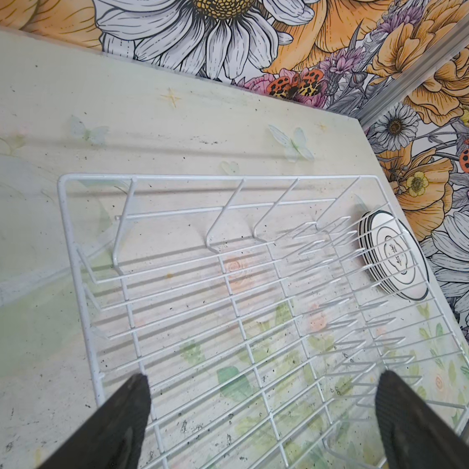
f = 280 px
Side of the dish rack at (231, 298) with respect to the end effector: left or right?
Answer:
Left.
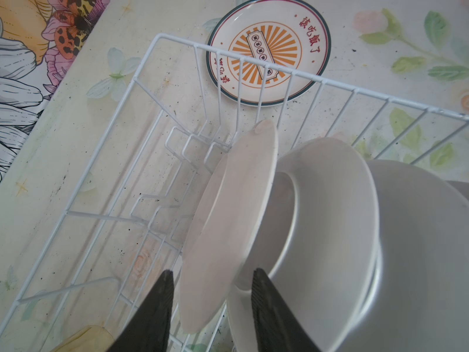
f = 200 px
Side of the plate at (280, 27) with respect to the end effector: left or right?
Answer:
Right.
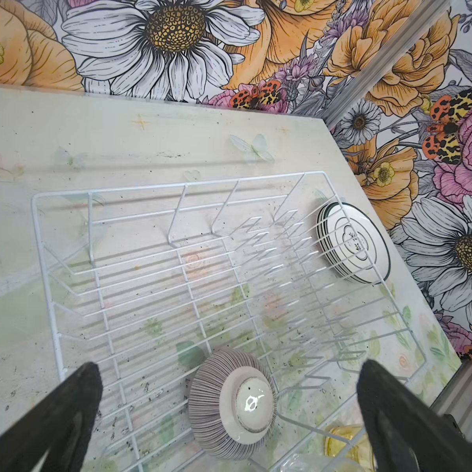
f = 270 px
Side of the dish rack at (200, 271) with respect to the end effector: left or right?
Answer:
Left.
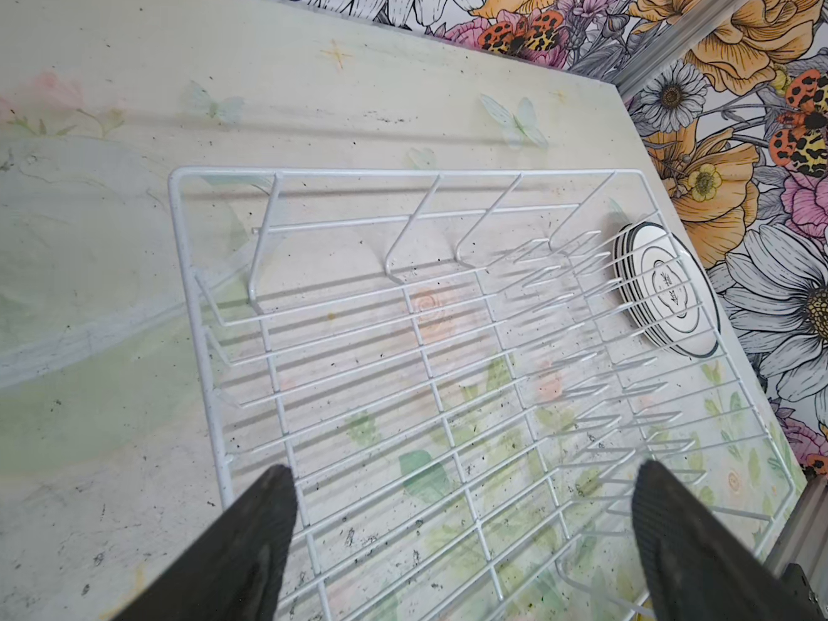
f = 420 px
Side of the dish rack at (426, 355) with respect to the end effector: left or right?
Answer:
Left.
